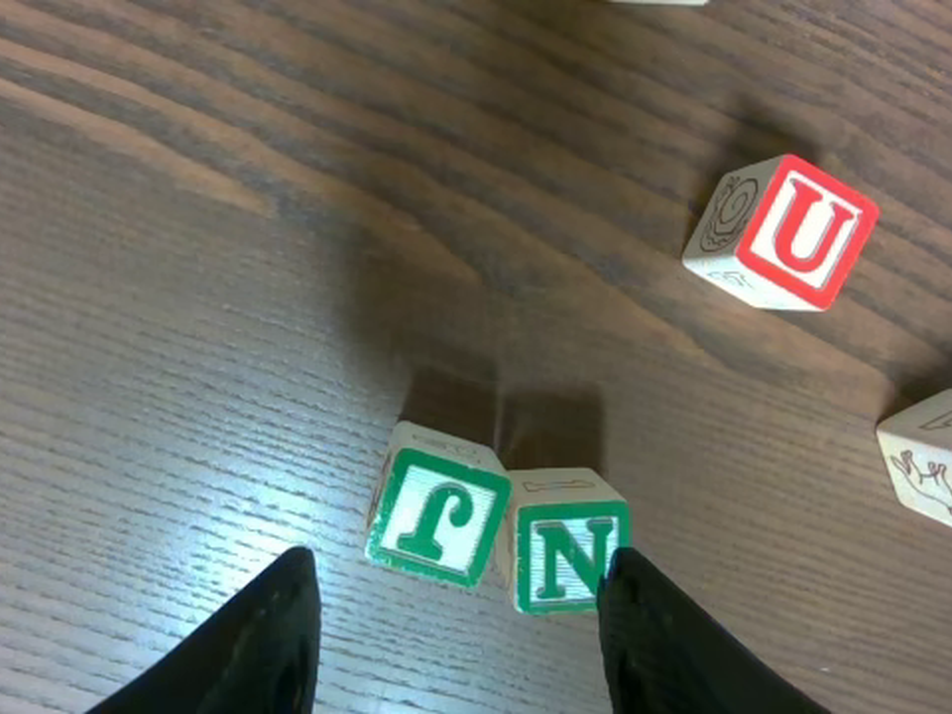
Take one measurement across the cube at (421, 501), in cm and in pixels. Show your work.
Real size ~ 3.1 cm
Edge pixels: (378, 489), (500, 523)
Size in the image = sqrt((500 - 378)**2 + (523 - 489)**2) = 127 px
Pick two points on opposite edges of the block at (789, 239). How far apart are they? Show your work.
Real size ~ 4.0 cm
Edge pixels: (713, 197), (850, 273)
Size in the image = sqrt((850 - 713)**2 + (273 - 197)**2) = 157 px
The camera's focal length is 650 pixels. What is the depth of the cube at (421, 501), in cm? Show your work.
Depth = focal length * real size / size in the image = 650 * 3.1 / 127 = 15.9 cm
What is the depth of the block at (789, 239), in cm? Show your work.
Depth = focal length * real size / size in the image = 650 * 4.0 / 157 = 16.6 cm
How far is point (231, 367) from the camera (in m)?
0.178
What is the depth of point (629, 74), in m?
0.182
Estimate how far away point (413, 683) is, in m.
0.193
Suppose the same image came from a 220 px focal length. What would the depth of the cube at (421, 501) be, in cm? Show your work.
Depth = focal length * real size / size in the image = 220 * 3.1 / 127 = 5.4 cm
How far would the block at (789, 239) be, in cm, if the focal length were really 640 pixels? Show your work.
Depth = focal length * real size / size in the image = 640 * 4.0 / 157 = 16.3 cm
